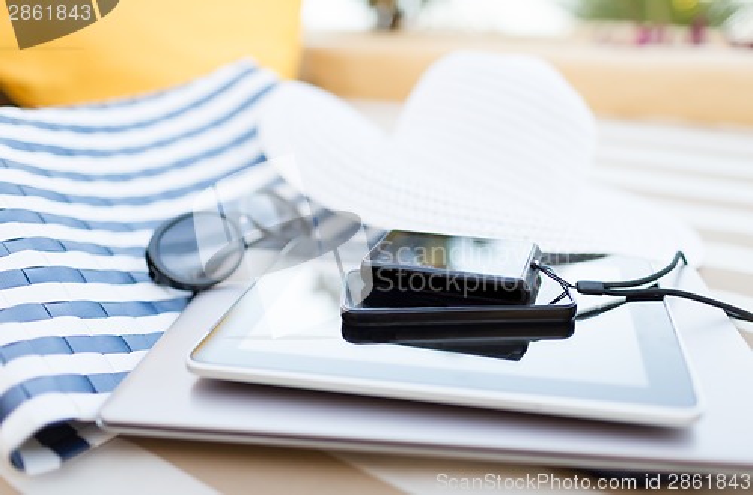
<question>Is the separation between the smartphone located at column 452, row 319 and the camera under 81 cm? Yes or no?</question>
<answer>yes</answer>
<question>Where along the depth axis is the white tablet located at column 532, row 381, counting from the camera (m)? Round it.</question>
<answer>About 0.50 m.</answer>
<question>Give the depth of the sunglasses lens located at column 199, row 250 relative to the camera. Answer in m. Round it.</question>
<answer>Its depth is about 0.66 m.</answer>
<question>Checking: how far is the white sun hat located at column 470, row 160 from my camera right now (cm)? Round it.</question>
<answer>About 80 cm from the camera.</answer>
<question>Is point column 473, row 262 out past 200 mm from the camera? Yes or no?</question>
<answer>yes</answer>
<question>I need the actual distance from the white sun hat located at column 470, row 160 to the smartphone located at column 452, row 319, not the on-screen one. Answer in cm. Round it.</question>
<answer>I get 28 cm.</answer>
